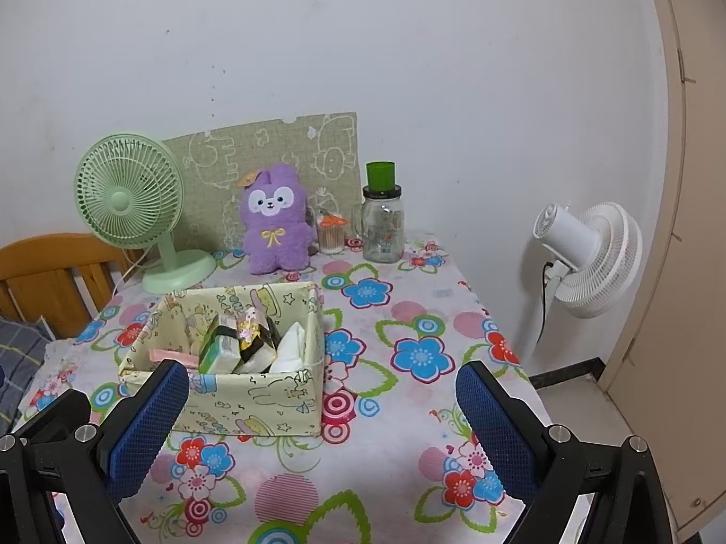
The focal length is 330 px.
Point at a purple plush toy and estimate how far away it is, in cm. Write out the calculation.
Location: (272, 210)
Edges: (243, 222), (305, 215)
Size in the image = sqrt((305 - 243)^2 + (222 - 215)^2) = 62 px
True size: about 12.4 cm
Depth = focal length * true size / size in the image = 330 * 12.4 / 62 = 66.0 cm
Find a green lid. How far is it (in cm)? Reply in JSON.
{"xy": [381, 171], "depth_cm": 54.8}
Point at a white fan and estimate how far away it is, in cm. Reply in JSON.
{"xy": [596, 248], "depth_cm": 53.5}
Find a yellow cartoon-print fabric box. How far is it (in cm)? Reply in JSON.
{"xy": [225, 403], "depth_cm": 27.6}
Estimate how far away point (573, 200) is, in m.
0.696
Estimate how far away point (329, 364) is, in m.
0.397
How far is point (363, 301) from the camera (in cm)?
51.3
